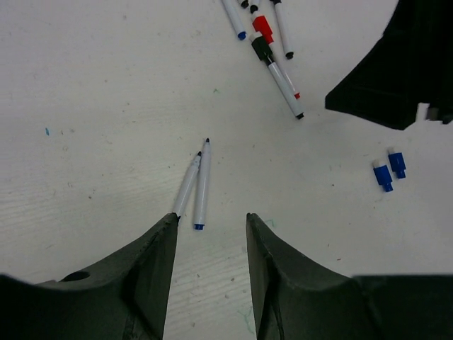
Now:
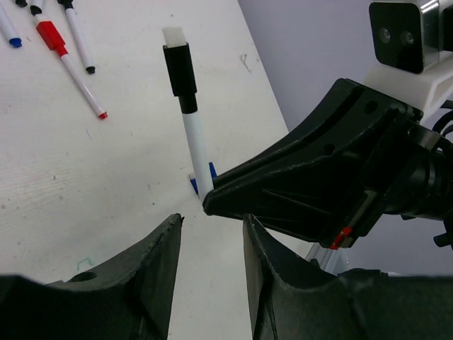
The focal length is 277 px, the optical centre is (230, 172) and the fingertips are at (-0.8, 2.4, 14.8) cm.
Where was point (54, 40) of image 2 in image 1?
[264, 31]
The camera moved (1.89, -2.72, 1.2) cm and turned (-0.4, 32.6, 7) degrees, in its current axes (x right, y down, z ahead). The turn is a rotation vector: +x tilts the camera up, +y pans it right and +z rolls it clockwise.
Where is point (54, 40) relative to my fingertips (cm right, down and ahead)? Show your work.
Match in image 1: (264, 31)
Lens distortion: small, but there's too little parallax to triangulate reliably
Estimated depth ≈ 27.0 cm
Right of the camera ≈ -17.4 cm
Down from the camera ≈ -13.1 cm
From the fingertips = (right, down, depth) - fingertips = (-17.4, -13.1, 27.0) - (-0.8, 2.4, 14.8) = (-16.6, -15.5, 12.2) cm
Would closing now pinch that exact spot? no
